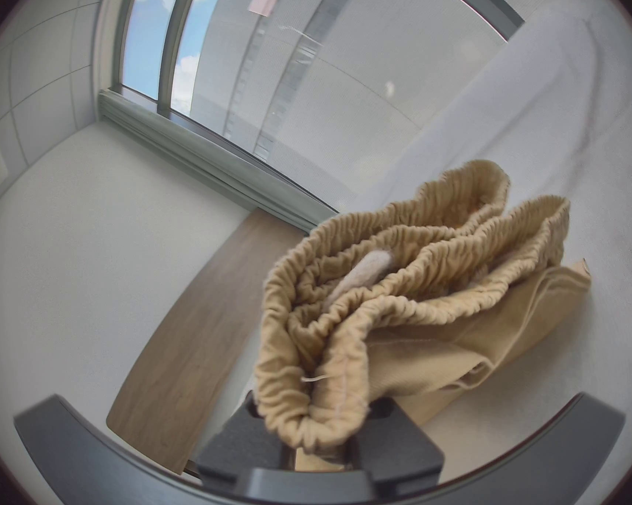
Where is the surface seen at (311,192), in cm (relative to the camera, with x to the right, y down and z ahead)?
(-3.3, -40.1, 123.9)

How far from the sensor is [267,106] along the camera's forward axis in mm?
917

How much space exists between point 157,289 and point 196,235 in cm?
39.3

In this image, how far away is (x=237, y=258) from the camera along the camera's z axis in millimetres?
1033

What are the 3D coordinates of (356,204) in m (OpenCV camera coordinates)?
(0.198, -0.236, 0.907)

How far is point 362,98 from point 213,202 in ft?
3.693

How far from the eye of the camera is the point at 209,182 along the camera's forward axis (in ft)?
3.988

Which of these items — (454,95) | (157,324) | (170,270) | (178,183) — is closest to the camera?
(454,95)

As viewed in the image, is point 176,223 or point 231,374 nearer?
point 231,374

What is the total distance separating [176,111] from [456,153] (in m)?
1.800

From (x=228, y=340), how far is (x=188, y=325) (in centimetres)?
20.2

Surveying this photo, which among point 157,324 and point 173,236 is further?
point 173,236

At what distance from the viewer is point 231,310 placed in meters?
0.875

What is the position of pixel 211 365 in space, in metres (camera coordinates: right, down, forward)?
(-0.463, 0.500, 0.711)

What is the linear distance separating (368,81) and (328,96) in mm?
213

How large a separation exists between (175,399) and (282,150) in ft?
4.637

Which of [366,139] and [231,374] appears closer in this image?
[231,374]

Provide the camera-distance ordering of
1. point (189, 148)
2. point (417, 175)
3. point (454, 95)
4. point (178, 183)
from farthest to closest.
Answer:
point (178, 183) → point (189, 148) → point (454, 95) → point (417, 175)

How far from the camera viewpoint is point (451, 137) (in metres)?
0.385

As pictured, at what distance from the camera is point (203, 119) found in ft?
3.513

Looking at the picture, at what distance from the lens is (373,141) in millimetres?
875

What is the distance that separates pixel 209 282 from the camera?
2.951ft

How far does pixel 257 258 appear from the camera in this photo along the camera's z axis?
108.2cm
